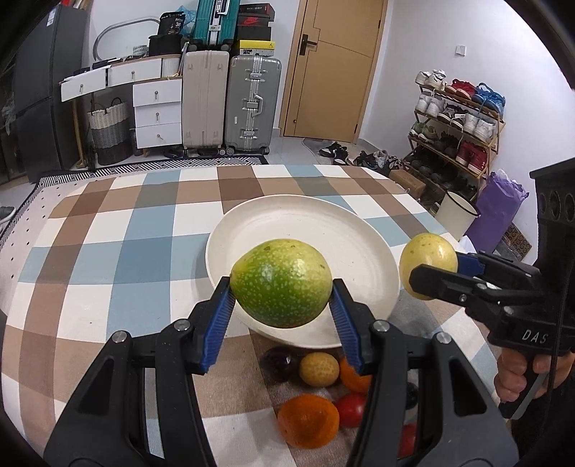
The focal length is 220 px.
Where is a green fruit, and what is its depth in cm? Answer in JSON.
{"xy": [280, 282], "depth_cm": 10.6}
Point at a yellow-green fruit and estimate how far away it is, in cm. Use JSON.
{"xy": [318, 367], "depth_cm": 14.7}
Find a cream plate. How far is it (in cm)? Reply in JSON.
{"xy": [356, 253], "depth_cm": 29.1}
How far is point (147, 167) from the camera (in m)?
1.30
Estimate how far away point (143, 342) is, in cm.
6.5
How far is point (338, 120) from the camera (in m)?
2.52
